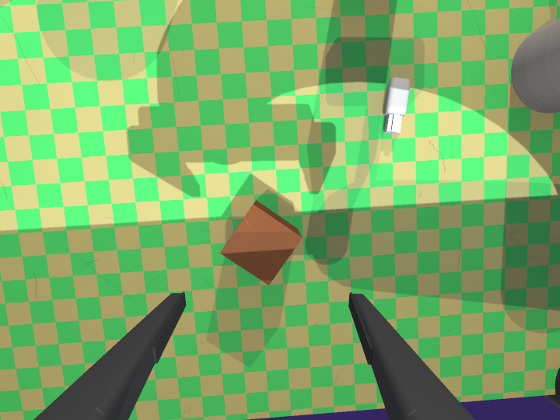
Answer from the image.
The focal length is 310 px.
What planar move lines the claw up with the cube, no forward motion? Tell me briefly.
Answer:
Correction is 0.007 metres to the left and 0.005 metres up.
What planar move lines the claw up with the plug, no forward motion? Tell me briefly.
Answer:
Correction is 0.105 metres to the right and 0.107 metres up.
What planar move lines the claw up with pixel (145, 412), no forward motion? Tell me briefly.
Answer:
Correction is 0.123 metres to the left and 0.175 metres down.
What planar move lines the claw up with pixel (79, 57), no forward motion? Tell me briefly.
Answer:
Correction is 0.164 metres to the left and 0.144 metres up.
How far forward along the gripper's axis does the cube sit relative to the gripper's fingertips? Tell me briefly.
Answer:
Roughly 0.067 metres.
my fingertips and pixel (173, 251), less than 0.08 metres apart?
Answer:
nope
